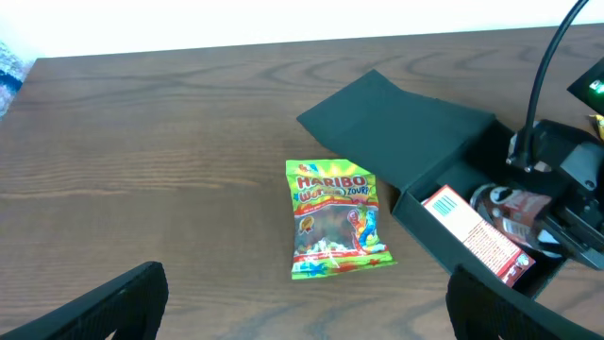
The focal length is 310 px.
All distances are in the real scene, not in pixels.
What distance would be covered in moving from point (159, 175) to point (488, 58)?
66.9 cm

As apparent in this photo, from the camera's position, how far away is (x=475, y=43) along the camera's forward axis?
639mm

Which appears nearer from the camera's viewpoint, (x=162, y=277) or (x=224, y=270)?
(x=162, y=277)

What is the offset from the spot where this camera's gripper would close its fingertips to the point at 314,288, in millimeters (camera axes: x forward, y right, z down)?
(323, 16, 128)

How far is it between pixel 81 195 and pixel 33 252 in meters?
0.102

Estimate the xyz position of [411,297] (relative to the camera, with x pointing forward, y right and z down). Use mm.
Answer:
(408, 144, 169)

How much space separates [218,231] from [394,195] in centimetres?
27.8

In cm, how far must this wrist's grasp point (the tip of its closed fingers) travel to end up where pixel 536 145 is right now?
30.7

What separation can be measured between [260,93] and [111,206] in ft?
1.058

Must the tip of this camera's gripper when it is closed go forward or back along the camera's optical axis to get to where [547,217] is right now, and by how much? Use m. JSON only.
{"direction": "forward", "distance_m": 0.195}

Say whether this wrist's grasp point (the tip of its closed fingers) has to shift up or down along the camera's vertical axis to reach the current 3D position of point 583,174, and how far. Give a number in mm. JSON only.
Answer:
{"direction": "up", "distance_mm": 30}

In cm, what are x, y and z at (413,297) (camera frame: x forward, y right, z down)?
(40.7, 14.6, 17.0)

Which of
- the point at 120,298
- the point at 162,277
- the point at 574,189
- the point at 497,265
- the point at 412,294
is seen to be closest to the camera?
the point at 120,298

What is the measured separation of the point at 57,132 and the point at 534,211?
0.771 m

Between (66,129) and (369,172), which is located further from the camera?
(66,129)

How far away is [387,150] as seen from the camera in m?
0.471

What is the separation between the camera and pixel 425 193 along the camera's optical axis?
0.471m

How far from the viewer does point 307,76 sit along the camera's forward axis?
613mm

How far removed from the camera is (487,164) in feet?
1.591

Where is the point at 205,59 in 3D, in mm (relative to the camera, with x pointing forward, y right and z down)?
(651, -210, -235)

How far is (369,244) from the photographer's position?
16.47 inches

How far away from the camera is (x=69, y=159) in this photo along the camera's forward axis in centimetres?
54.1

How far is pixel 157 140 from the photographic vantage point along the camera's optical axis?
0.552 m

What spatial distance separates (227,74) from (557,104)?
625 mm

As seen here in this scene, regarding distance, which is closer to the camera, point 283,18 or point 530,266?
point 530,266

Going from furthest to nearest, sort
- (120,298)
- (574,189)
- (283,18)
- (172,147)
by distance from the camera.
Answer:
(283,18), (172,147), (574,189), (120,298)

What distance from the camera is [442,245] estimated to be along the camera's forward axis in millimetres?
399
